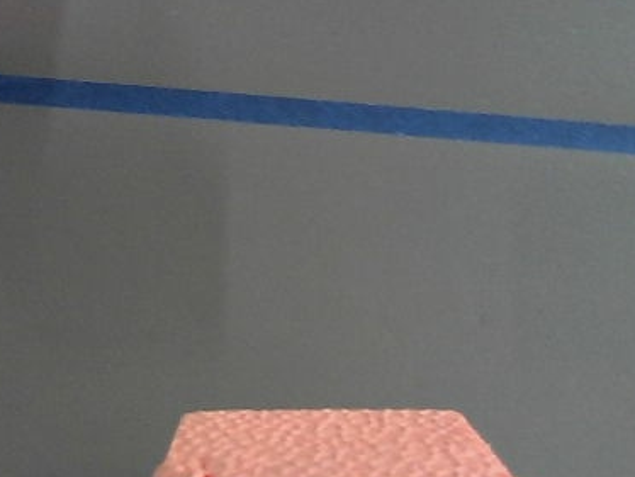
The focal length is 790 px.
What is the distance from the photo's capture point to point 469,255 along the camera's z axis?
0.909 feet

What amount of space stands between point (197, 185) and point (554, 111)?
0.413ft

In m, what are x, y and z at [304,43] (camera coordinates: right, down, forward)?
(-0.004, -0.067, 0.270)

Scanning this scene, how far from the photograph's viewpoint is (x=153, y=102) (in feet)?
0.88

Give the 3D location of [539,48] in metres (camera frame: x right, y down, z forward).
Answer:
(0.077, -0.066, 0.275)

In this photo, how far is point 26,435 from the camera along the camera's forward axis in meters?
0.27

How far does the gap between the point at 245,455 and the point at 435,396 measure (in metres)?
0.15

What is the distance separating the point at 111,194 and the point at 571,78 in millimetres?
164

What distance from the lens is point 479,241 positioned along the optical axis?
0.28 meters

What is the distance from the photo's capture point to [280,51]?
0.885 ft

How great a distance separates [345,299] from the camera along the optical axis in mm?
276

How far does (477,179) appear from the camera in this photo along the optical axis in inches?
10.85

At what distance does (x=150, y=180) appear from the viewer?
0.27m

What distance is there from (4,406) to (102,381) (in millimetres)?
35

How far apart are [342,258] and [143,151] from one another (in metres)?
0.08

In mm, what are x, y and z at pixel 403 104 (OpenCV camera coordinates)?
(30, -46, 274)

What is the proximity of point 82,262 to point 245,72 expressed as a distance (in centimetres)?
8.6

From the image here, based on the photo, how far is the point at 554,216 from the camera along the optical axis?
0.912 ft
